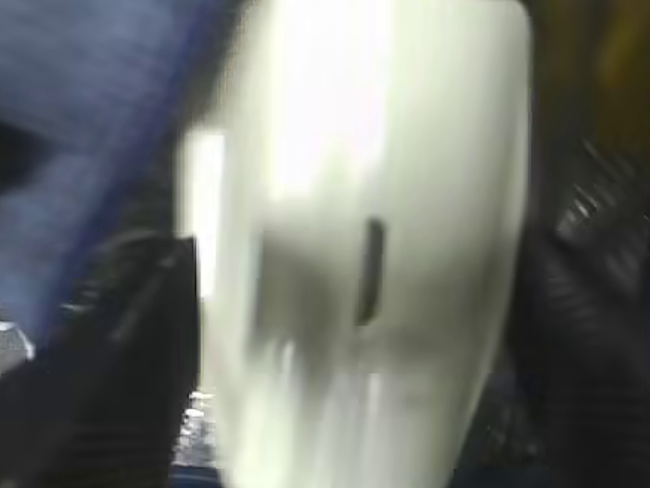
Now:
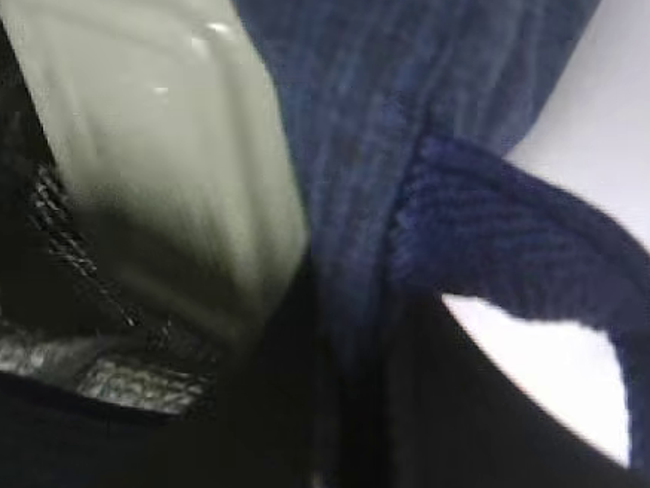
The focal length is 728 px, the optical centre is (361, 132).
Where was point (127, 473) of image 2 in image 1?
on the gripper
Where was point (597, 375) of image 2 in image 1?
out of view
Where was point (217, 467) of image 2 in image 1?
on the gripper
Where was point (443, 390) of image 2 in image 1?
on the gripper
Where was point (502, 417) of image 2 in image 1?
on the gripper
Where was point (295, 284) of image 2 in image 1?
on the gripper
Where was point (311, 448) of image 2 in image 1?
on the gripper
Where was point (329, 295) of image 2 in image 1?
on the gripper
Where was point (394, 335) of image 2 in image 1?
on the gripper
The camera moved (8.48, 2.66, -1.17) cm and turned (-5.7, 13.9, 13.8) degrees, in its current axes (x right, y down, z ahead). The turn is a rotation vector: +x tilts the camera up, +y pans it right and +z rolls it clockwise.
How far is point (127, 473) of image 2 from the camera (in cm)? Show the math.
Match in image 1: it moves with the camera, so can't triangulate
Depth by eye ≈ 6.2 cm
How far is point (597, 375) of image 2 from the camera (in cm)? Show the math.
Match in image 1: out of view, so can't triangulate
Depth by eye ≈ 26.3 cm
